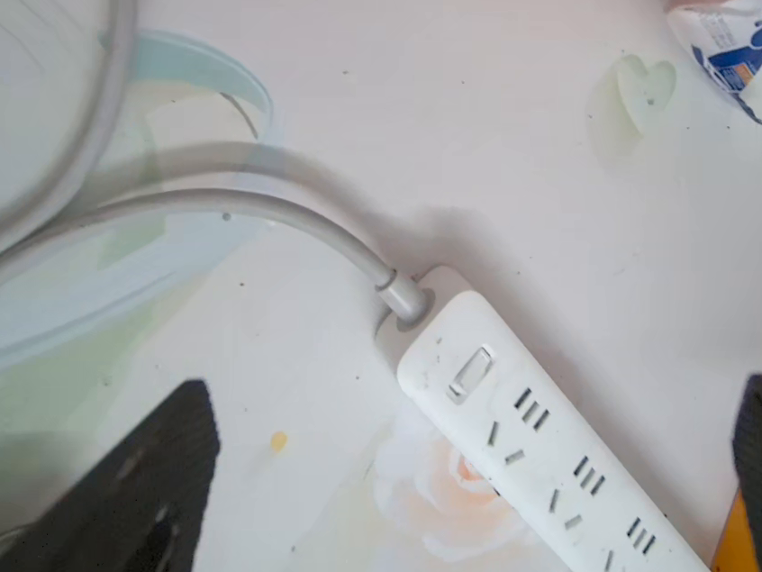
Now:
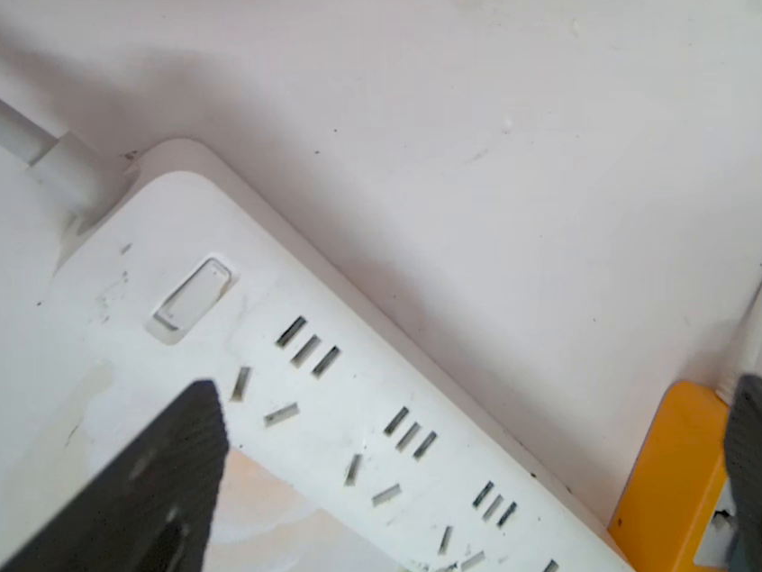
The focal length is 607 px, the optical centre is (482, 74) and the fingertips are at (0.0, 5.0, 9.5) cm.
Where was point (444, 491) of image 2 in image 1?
[609, 522]
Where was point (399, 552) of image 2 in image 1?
[579, 568]
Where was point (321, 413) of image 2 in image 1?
[536, 457]
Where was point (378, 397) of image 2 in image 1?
[571, 447]
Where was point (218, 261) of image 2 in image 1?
[485, 349]
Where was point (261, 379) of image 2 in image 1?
[504, 431]
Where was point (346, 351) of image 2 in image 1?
[552, 413]
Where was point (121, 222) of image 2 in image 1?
[437, 323]
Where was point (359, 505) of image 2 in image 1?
[557, 528]
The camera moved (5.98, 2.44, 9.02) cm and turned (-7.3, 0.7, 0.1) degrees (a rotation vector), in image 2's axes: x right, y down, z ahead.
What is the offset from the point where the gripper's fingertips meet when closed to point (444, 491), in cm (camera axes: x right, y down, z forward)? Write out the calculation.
Same point in image 1: (609, 522)
Lens distortion: small
Corrected for the turn = (609, 522) rotated by (7.3, -0.7, -0.1) degrees = (592, 411)
Shift in x = 592 - 444 = 148 px
Pixels from centre = 592 - 482 = 110 px
Depth = (focal length * move right - pixels from centre * move ahead) / shift = (607 * 5.98 - 110 * 9.02) / 148 = (3629.86 - 992.2) / 148 = 2637.66 / 148 = 17.8 cm
Right of the camera: about -1.1 cm
Down from the camera: about 11.5 cm
From the fingertips = (right, down, depth) - fingertips = (-1.1, 11.5, 17.8) - (0.0, 5.0, 9.5) = (-1.1, 6.5, 8.3) cm
Would closing now pinch that exact spot? no
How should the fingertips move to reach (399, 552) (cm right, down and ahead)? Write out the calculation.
Same point in image 1: (579, 568)
Lens distortion: small
Corrected for the turn = (579, 568) rotated by (7.3, -0.7, -0.1) degrees = (564, 450)
Shift in x = 564 - 399 = 165 px
Pixels from centre = 564 - 482 = 82 px
Depth = (focal length * move right - pixels from centre * move ahead) / shift = (607 * 5.98 - 82 * 9.02) / 165 = (3629.86 - 739.64) / 165 = 2890.22 / 165 = 17.5 cm
Right of the camera: about -2.4 cm
Down from the camera: about 12.9 cm
From the fingertips = (right, down, depth) - fingertips = (-2.4, 12.9, 17.5) - (0.0, 5.0, 9.5) = (-2.4, 7.9, 8.0) cm
Would closing now pinch that exact spot? no
